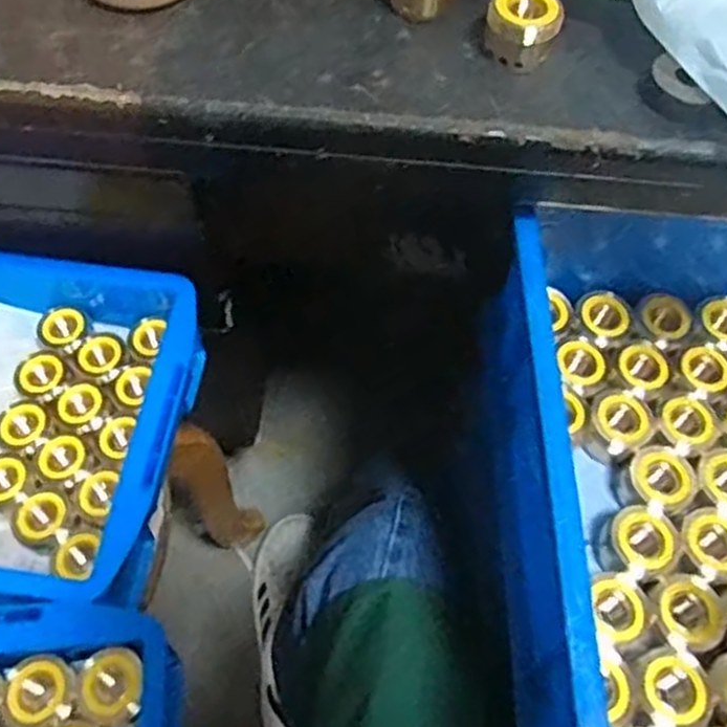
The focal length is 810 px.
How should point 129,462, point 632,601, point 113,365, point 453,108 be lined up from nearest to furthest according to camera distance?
point 453,108 < point 632,601 < point 129,462 < point 113,365

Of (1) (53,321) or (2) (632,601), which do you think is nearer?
(2) (632,601)

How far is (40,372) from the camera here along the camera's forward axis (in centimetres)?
62.6

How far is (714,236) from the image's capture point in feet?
1.847

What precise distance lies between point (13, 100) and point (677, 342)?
437 mm

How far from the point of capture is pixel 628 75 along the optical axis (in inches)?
16.39

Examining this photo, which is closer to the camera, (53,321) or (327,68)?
(327,68)

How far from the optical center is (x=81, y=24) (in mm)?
428

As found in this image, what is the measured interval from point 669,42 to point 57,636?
0.486m

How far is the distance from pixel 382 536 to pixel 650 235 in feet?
0.936

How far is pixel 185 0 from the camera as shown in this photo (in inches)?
17.34

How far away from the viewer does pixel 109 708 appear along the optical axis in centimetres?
50.1

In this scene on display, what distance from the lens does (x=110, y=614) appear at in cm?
51.3

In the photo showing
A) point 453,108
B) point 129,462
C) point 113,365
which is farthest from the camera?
point 113,365

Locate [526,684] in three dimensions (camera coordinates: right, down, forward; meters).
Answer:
(0.091, 0.175, 0.474)

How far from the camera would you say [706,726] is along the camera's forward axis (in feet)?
1.458

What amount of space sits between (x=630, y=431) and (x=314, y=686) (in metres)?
0.254

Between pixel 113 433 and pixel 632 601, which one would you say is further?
pixel 113 433

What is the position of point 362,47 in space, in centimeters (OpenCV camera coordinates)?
(0.0, -17.5, 42.8)

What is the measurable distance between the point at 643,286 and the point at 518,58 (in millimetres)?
225

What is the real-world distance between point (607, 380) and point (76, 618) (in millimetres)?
362

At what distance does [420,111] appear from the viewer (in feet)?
1.343

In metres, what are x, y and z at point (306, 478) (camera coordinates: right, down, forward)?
(-0.073, 0.143, 1.066)
